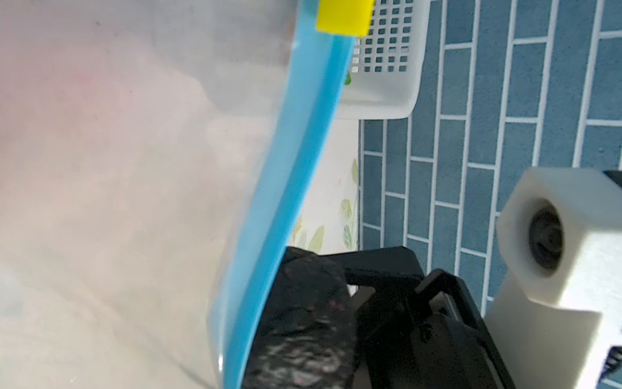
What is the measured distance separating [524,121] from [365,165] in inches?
9.40

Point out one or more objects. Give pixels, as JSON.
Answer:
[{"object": "blue zipper", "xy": [299, 162]}]

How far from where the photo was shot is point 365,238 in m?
0.79

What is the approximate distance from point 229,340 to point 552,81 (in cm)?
59.9

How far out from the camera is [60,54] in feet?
0.85

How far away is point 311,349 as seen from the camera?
0.403ft

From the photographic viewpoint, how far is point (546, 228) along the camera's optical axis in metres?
0.12

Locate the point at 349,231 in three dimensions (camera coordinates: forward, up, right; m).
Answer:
(0.670, -0.056, 0.051)

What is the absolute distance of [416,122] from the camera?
676 millimetres

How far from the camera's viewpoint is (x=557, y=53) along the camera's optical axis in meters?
0.56

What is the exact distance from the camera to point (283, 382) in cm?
12.0

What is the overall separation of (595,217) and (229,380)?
9.1 cm

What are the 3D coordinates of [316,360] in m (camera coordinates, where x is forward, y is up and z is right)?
(0.122, -0.045, 0.000)

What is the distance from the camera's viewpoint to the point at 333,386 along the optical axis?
12.3cm
